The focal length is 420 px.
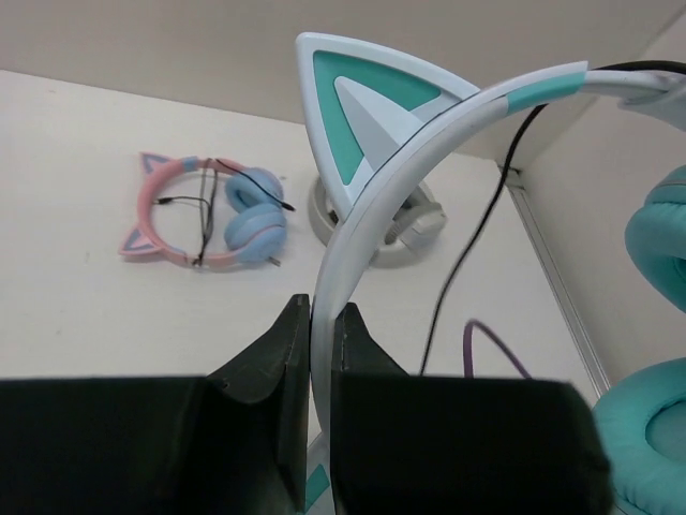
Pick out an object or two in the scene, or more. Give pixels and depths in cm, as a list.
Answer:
- pink-and-blue headphones (255, 227): 55.9 cm
- white headband (429, 140): 11.7 cm

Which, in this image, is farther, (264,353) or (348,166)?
(348,166)

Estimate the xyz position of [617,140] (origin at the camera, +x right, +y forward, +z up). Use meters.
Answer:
(0.529, 0.801, 0.233)

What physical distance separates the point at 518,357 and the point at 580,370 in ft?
0.437

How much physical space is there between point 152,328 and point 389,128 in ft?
1.576

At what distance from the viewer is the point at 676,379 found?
0.546ft

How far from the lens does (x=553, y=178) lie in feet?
3.083

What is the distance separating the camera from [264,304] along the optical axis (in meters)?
0.584

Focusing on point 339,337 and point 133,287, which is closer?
point 339,337

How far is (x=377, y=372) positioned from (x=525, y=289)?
78.8 cm

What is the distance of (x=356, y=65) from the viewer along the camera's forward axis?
11.7 cm

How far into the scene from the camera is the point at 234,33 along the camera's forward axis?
0.632 meters

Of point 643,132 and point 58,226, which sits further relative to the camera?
point 643,132

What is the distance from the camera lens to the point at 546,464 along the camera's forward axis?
0.098ft

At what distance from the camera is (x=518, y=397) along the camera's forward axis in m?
0.033

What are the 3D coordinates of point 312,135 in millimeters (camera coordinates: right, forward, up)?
(-9, 119, 36)

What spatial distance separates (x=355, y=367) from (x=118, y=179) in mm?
629

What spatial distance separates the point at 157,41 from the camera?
2.053 feet
